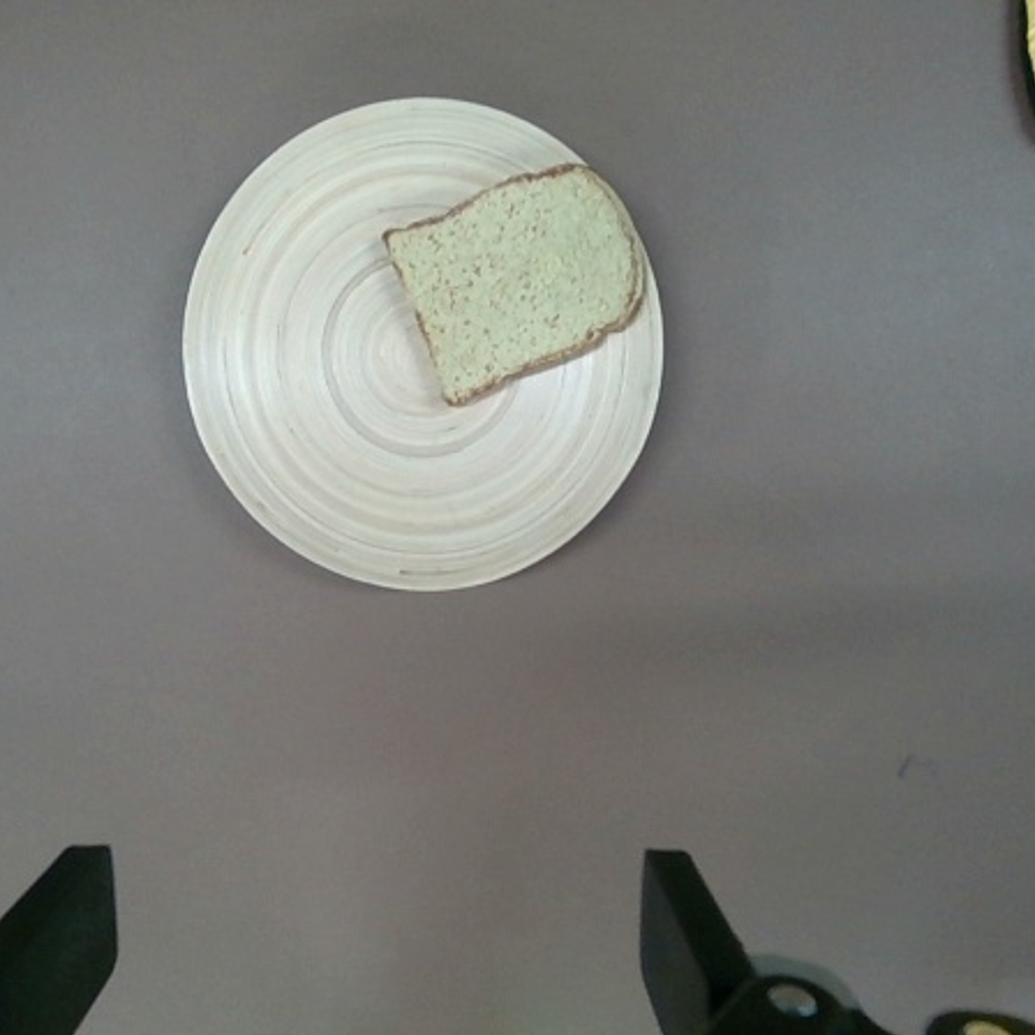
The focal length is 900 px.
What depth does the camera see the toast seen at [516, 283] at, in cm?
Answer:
about 55.3 cm
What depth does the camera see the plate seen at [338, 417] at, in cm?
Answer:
about 59.8 cm
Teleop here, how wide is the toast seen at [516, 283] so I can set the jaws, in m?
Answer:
about 0.143 m
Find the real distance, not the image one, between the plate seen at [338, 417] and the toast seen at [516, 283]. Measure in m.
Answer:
about 0.145 m
